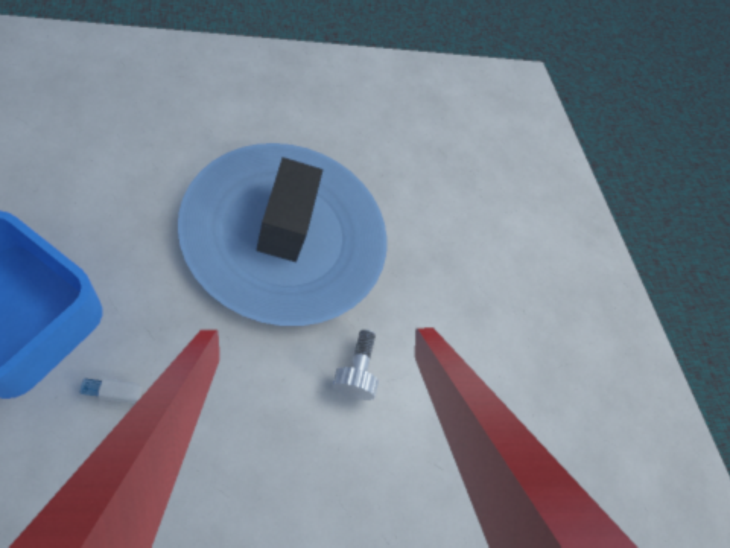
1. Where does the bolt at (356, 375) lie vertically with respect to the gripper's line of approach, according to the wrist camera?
Down by 5.0 inches.
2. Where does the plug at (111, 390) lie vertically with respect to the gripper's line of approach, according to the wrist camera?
Down by 5.1 inches.
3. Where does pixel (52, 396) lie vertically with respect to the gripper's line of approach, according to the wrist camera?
Down by 5.4 inches.
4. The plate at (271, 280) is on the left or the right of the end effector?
Left.
